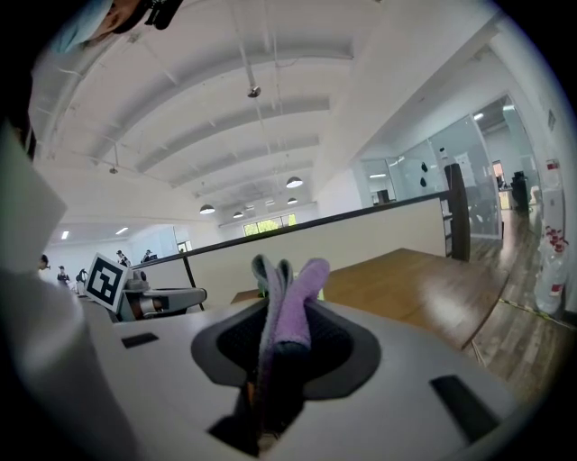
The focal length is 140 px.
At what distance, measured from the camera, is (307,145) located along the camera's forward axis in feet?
13.041

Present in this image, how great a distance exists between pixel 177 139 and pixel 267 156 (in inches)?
102.97

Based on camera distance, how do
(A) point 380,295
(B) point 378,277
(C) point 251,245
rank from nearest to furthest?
(A) point 380,295, (B) point 378,277, (C) point 251,245

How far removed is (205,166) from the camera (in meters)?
3.597

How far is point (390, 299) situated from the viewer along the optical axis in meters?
0.338

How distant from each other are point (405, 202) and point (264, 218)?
222.90 inches

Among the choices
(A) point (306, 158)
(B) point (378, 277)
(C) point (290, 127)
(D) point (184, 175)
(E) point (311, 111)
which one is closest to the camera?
(B) point (378, 277)

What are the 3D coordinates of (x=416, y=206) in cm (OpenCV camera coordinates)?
(82.5, -16.5, 70.4)

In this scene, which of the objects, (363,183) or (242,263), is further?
(363,183)

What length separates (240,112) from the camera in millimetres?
2379

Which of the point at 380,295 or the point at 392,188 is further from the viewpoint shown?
the point at 392,188

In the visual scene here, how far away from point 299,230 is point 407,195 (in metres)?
4.221

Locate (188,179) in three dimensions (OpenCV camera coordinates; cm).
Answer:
(-339.9, -173.0, 373.2)

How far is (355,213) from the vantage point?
0.695 metres

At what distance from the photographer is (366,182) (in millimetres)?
3207

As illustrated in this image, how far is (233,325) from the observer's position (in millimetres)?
62

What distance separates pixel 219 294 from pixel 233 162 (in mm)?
4273

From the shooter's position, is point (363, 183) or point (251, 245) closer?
point (251, 245)

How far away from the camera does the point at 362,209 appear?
700 millimetres

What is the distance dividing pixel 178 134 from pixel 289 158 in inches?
134.05

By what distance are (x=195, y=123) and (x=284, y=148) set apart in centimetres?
261.8

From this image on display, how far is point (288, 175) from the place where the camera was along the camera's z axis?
5.223 m

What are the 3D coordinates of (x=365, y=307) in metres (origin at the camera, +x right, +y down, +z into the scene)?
(0.223, 0.229, 0.348)
